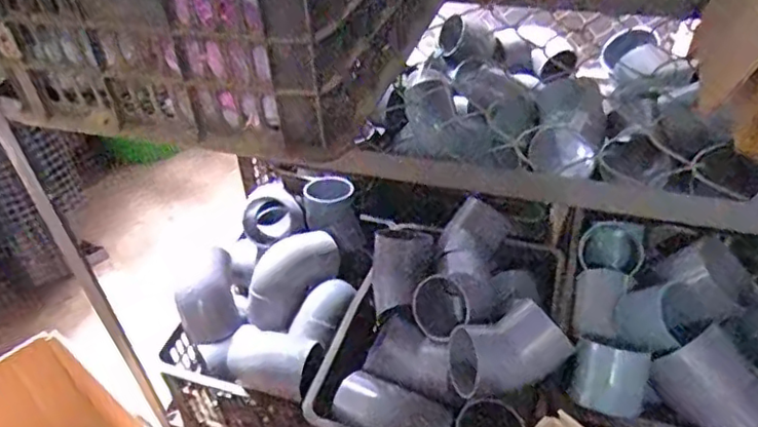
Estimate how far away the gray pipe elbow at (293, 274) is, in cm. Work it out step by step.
Endpoints: (330, 235), (249, 322)
Real span ≈ 21.3 cm
Apparent span = sqrt((330 - 249)^2 + (322 - 235)^2) = 119 px
Focal length ≈ 630 px
Depth = focal length * real span / apparent span = 630 * 21.3 / 119 = 112.8 cm
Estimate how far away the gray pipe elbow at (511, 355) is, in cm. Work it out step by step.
Endpoints: (448, 378), (561, 330)
Real span ≈ 17.1 cm
Apparent span = sqrt((561 - 448)^2 + (378 - 330)^2) = 123 px
Depth = focal length * real span / apparent span = 630 * 17.1 / 123 = 87.6 cm
